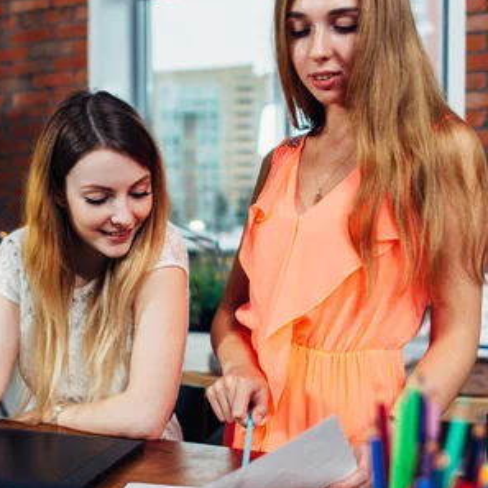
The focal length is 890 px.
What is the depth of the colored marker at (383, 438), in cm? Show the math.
Edges: (380, 403), (387, 481)
Physical span across the view ≈ 4.7 cm
Span in pixels = √((387 − 380)² + (481 − 403)²) = 78 px
Depth = focal length × physical span ÷ span in pixels = 890 × 4.7 ÷ 78 = 53.6 cm
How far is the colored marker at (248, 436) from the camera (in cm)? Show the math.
Edges: (250, 412), (244, 466)
Physical span across the view ≈ 7.0 cm
Span in pixels = √((250 − 244)² + (466 − 412)²) = 54 px
Depth = focal length × physical span ÷ span in pixels = 890 × 7.0 ÷ 54 = 115.4 cm
